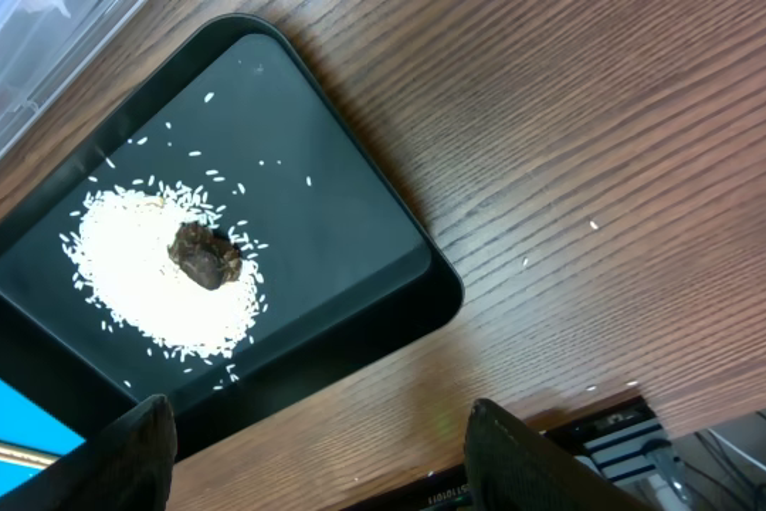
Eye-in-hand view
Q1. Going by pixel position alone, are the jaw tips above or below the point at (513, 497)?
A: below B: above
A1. B

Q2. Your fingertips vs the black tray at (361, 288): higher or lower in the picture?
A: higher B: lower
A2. B

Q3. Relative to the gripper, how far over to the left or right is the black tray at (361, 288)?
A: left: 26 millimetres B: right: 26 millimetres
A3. B

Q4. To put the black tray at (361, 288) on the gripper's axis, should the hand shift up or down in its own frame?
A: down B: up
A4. A

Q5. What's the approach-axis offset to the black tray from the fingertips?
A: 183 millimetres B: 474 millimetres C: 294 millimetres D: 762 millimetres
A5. A

